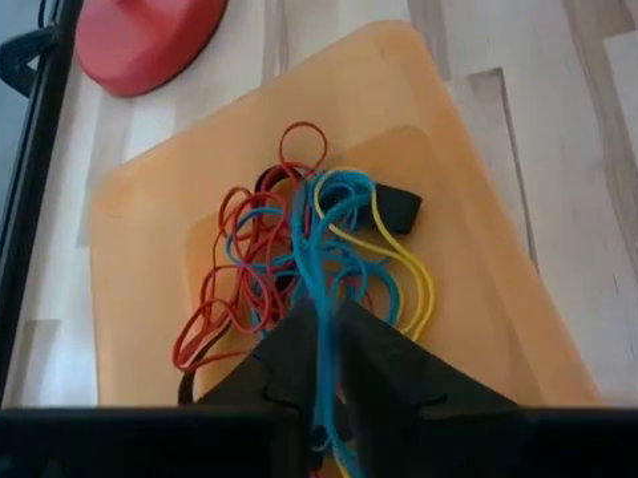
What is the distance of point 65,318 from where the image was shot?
0.986 ft

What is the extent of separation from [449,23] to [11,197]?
0.355m

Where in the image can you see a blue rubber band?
(319, 349)

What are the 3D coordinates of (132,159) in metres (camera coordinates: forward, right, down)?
(0.315, -0.141, -0.060)

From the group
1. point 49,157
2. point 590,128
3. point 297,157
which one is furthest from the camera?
point 49,157

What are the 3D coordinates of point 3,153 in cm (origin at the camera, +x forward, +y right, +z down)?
(194.4, -151.4, -41.3)

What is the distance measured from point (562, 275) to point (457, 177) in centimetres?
6.6

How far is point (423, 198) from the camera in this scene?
225 millimetres

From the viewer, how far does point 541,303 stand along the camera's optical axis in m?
0.193

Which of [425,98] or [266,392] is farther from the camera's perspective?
[425,98]

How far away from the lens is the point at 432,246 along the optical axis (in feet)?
0.707

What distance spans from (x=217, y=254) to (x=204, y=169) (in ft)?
0.208

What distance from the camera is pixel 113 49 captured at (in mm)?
330

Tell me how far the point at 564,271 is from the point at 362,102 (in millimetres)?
139

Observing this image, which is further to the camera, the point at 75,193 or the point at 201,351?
the point at 75,193

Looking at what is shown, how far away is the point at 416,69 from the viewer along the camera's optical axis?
25.0 cm

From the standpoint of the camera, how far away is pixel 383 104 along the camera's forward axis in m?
0.251

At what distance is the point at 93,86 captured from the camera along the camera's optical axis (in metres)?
0.367
